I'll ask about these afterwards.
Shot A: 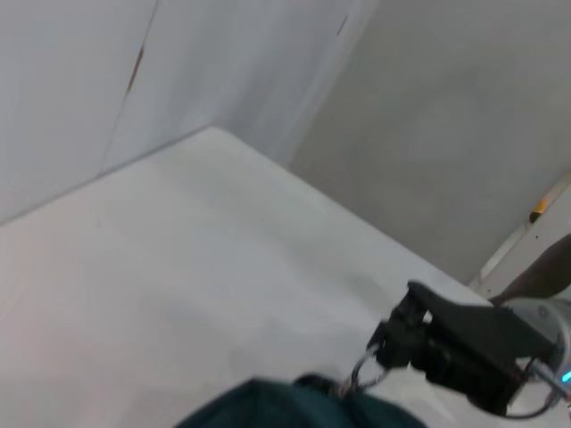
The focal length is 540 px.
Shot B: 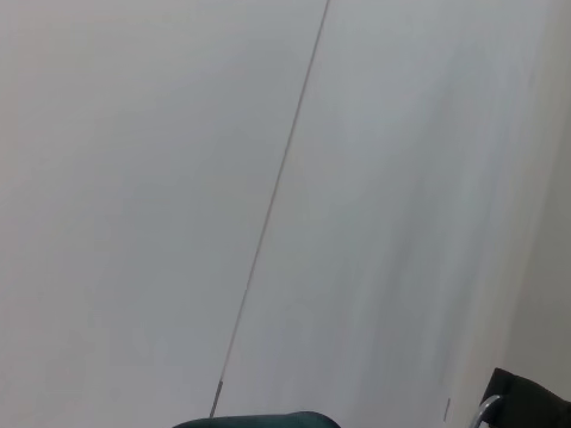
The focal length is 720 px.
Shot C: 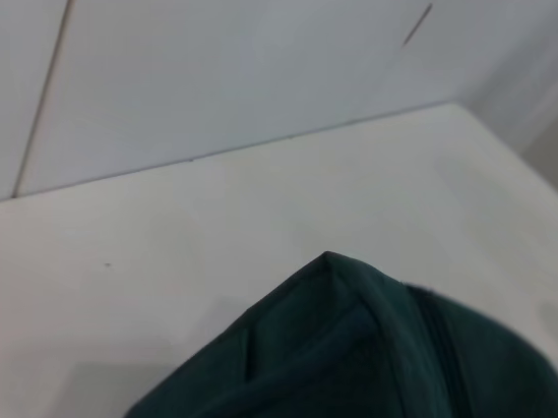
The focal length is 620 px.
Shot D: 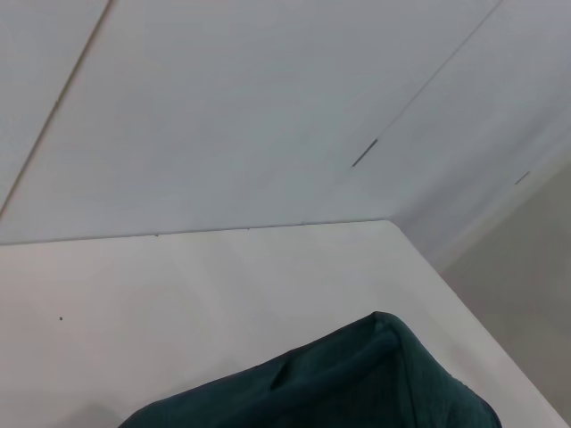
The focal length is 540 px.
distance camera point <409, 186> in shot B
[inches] About 35.9 inches.
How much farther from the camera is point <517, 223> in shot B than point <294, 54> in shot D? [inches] 38.3 inches.
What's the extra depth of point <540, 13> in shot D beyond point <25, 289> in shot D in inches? About 7.9 inches.
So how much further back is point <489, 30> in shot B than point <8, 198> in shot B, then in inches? About 23.9 inches.
